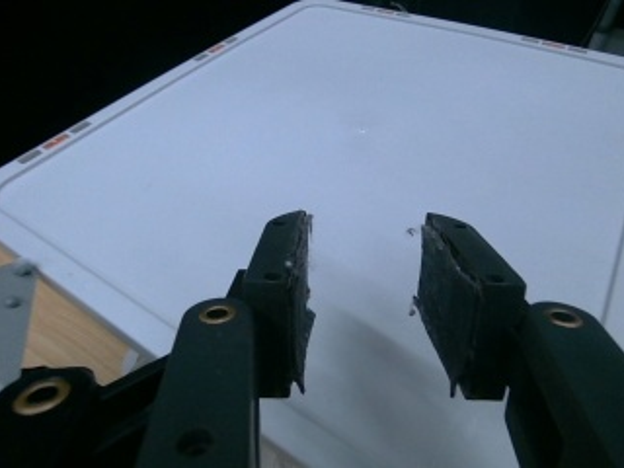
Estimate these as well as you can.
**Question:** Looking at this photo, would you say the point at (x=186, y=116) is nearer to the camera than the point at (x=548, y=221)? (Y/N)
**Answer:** N

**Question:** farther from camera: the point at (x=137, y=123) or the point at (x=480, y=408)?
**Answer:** the point at (x=137, y=123)

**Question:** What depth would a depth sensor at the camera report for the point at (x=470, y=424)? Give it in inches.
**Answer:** 4.3 inches

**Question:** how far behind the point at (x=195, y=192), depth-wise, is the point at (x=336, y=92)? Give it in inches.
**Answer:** 1.8 inches

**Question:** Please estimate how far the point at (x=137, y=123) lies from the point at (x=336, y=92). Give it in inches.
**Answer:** 3.9 inches

